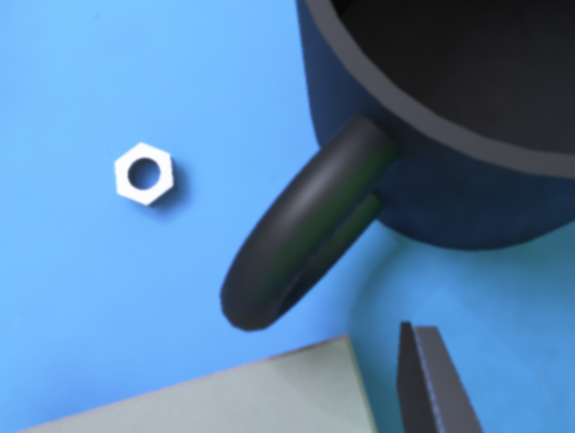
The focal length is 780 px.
Say whether the spot at pixel <190, 18> sits closer to the lens than the spot at pixel <265, 311> does. (yes/no)

no

Check whether the distance from the camera to the mug at <531, 0> exceeds 11 cm. (yes/no)

yes

Is the nut at <138, 160> at less than 40 cm from the camera? (yes/no)

yes

What's the distance to the spot at pixel <73, 129> from the camera position? No need to be exact.

19 cm

depth from camera for the spot at pixel <15, 270>
No need to be exact.

19 cm

Judge whether the spot at pixel <220, 35> lies more than 10 cm away from the camera. (yes/no)

yes

depth from camera for the spot at pixel <160, 322>
No need to be exact.

19 cm

What's the distance between the mug at <531, 0> and the spot at pixel <73, 129>? No need to be exact.

12 cm

